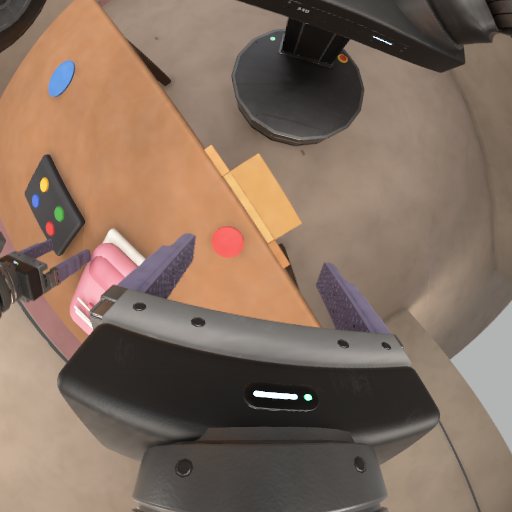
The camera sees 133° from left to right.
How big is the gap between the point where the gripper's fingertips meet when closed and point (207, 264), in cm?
25.7

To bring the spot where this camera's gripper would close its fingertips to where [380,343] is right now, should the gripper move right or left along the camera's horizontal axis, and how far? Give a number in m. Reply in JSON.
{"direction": "right", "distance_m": 0.047}

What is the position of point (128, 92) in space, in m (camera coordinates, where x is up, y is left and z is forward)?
(0.318, 0.248, 0.294)

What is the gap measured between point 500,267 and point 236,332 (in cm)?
266.0

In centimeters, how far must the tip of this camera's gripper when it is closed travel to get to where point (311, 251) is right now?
111.9

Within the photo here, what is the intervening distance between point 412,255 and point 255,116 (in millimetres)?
1316

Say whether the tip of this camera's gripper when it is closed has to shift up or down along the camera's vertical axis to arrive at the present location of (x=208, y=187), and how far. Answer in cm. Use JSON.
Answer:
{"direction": "up", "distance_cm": 12.5}

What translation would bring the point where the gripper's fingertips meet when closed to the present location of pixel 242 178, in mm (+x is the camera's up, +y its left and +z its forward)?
(140, 26, 183)

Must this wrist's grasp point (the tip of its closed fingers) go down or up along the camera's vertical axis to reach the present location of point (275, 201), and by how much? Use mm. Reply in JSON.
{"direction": "up", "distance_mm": 102}

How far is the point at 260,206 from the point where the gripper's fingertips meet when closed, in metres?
0.222

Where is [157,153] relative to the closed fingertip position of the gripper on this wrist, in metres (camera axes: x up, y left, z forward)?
(0.192, 0.182, 0.159)

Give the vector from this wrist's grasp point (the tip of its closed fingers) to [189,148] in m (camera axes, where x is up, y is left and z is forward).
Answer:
(0.193, 0.119, 0.158)

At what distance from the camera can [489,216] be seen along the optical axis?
1.119m

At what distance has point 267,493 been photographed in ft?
0.062

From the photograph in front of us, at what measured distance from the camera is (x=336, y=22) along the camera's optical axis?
0.188 m

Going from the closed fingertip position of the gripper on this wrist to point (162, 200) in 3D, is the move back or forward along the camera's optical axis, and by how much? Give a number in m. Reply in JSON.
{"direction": "forward", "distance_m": 0.192}

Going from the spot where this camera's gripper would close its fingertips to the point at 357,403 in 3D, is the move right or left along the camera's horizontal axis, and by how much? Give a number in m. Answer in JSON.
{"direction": "right", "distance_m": 0.025}

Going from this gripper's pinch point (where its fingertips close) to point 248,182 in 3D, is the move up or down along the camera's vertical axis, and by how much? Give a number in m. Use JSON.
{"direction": "up", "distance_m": 0.133}

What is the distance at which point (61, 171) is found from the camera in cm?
34.3

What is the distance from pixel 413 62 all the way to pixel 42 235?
94.7 cm
